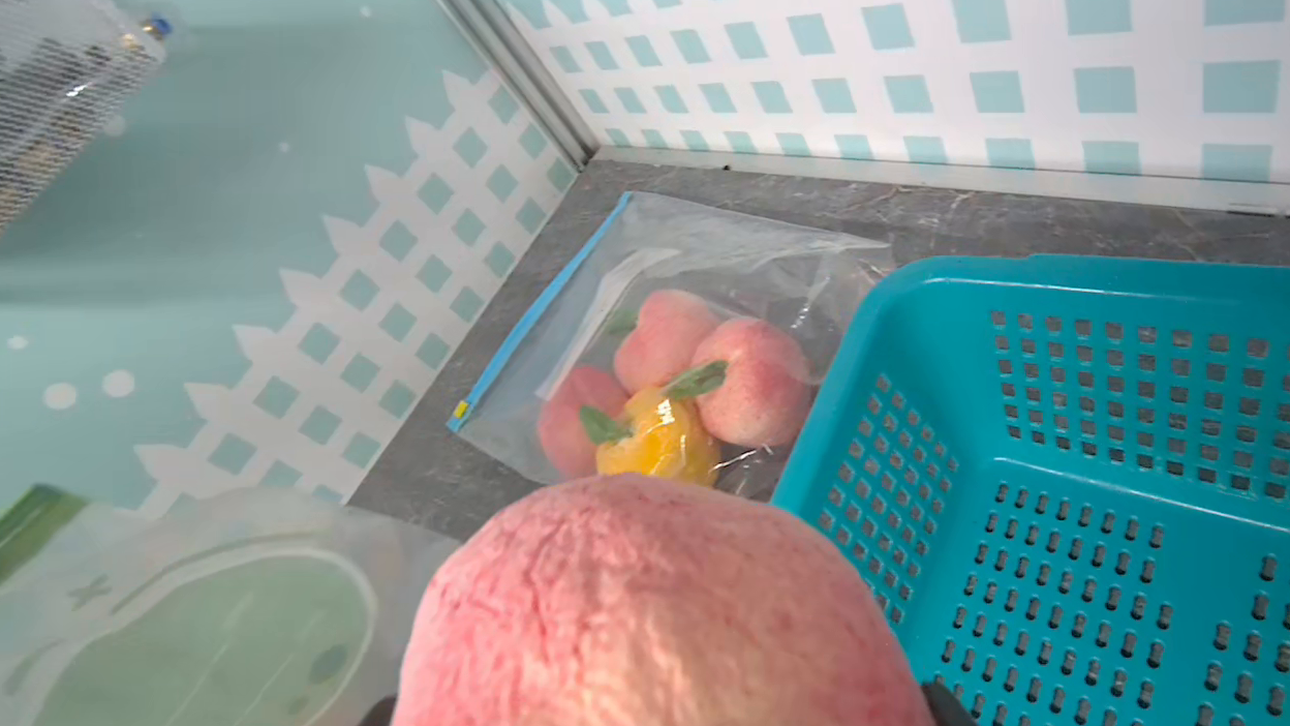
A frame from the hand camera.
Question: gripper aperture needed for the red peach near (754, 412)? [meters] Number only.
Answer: 0.064

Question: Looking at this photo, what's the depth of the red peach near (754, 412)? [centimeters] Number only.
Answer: 45.0

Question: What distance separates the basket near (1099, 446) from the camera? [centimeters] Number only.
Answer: 33.4

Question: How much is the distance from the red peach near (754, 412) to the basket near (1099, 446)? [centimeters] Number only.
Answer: 19.0

